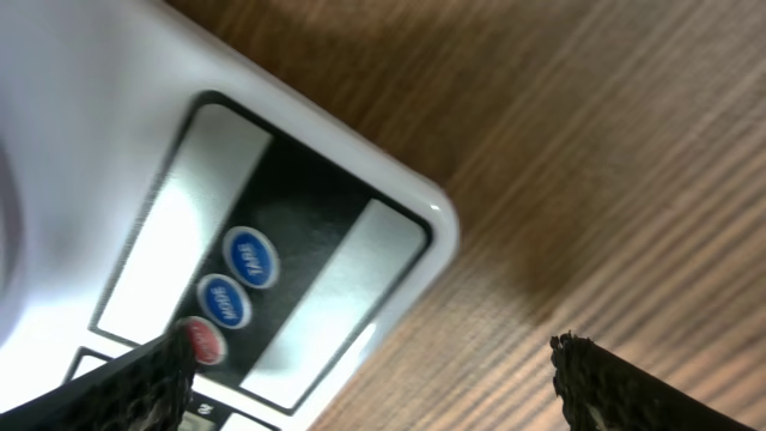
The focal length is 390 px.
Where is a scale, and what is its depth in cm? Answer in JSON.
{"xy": [274, 240], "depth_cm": 8.4}
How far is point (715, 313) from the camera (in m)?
0.101
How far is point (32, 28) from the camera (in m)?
0.068
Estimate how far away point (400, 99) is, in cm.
9.0
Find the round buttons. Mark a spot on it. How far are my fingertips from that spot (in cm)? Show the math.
Where the fingertips would meet: at (379, 354), depth ≈ 9.5 cm
Round buttons: at (248, 259), depth ≈ 8.5 cm
Forward = object depth - fingertip depth = 8.5 - 9.5 = -1.0 cm
Right of the fingertips ≈ -2.9 cm
Down from the fingertips ≈ -2.4 cm
Distance = √(forward² + right² + down²) = √((-1.0)² + (-2.9)² + (-2.4)²) = 3.9 cm
